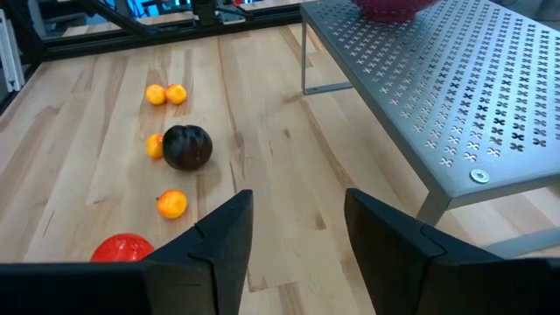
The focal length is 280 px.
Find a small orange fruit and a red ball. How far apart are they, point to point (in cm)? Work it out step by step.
Small orange fruit: pixel (171, 201), depth ≈ 30.3 cm
Red ball: pixel (125, 248), depth ≈ 24.7 cm
Offset in the image plane ≈ 3.8 cm
Depth offset = 30.3 - 24.7 = 5.6 cm
Straight-line distance = sqrt(offset in the image plane^2 + depth offset^2) = sqrt(3.8^2 + 5.6^2) = 6.8 cm
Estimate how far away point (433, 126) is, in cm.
19.4
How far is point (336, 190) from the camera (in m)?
0.331
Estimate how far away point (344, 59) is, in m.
0.268
